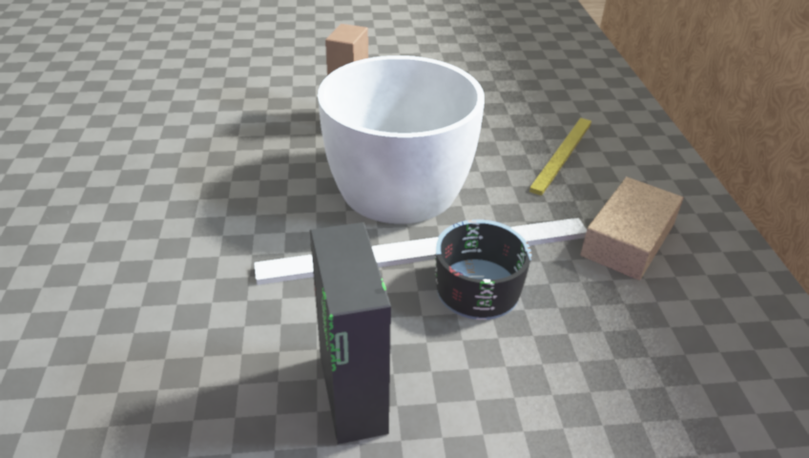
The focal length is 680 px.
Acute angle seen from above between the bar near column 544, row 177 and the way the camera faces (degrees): 28
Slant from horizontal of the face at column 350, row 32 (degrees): 0
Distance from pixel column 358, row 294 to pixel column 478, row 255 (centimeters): 18.6
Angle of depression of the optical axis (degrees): 40
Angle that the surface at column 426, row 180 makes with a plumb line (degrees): 7
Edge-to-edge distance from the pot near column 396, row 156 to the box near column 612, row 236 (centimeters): 10.0
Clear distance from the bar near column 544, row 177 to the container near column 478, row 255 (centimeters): 9.7
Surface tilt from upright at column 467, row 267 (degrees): 90
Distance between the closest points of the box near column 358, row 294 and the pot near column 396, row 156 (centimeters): 11.4
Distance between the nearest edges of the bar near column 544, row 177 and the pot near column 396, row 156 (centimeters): 5.6
